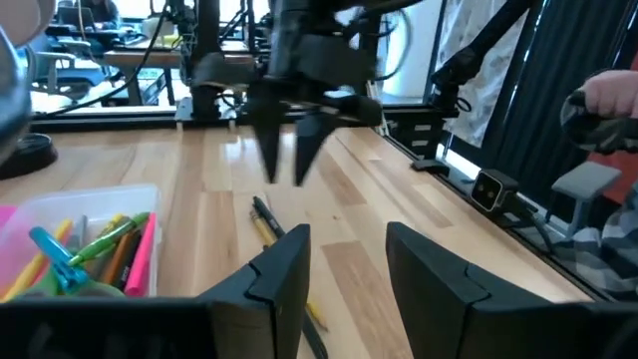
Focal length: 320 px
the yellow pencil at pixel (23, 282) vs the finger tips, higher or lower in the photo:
Lower.
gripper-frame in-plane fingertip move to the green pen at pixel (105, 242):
Left 8.5 inches, down 4.0 inches.
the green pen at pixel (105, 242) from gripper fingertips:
11.6 inches.
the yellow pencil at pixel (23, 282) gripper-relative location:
Left 10.5 inches, down 4.6 inches, forward 5.2 inches.
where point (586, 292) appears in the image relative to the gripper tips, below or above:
Below.
